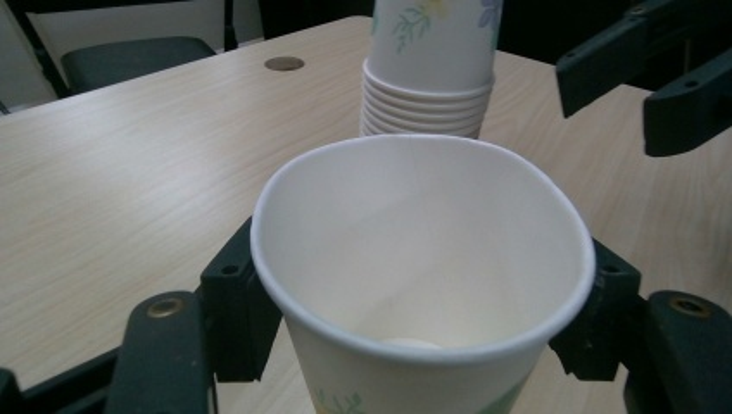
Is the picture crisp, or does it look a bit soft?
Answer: A bit soft and grainy
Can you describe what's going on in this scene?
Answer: A dark gripper is holding an open, empty paper cup above or on a light wood-grain table. Behind it is an upside-down stack of similar cups with a floral print, and another dark gripper reaches in from the upper right. A dark chair sits beyond the table at the upper left.
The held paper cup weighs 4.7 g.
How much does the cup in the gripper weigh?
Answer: 4.7 g
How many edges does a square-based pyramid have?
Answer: A square-based pyramid has eight edges.
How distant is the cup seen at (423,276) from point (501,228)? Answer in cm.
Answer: 2.9
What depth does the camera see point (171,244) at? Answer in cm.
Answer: 23.5
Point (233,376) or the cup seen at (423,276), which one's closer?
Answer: point (233,376)
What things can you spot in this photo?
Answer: Paper cups, a light wood-grain table, dark gripper jaws and a chair are in view.
